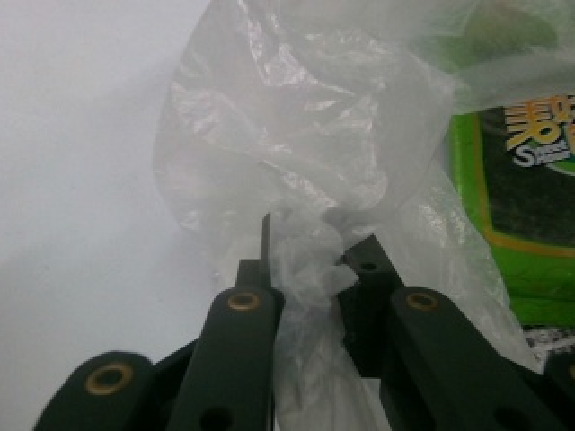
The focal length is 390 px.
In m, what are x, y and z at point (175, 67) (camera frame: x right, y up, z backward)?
(-0.050, 0.066, -0.173)

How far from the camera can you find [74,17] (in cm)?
17.6

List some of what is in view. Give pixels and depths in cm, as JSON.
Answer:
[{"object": "bag", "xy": [306, 261], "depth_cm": 8.9}]

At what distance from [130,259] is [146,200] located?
24mm

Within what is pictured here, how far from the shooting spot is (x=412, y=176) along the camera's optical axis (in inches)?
4.98

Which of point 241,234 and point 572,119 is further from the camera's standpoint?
point 572,119

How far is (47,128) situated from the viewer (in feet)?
0.51

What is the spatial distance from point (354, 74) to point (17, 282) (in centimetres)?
14.6

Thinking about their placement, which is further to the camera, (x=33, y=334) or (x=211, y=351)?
(x=33, y=334)

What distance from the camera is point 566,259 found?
0.13 meters

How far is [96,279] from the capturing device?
0.14 metres

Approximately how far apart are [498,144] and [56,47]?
7.48 inches

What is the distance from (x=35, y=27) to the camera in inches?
6.78

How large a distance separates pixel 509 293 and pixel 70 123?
0.17 metres

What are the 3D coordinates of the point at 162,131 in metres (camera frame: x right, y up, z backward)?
(-0.049, 0.033, -0.151)

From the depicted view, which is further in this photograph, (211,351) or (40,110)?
(40,110)

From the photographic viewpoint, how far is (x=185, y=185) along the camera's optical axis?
14.1 centimetres

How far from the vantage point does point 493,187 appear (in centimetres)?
13.4
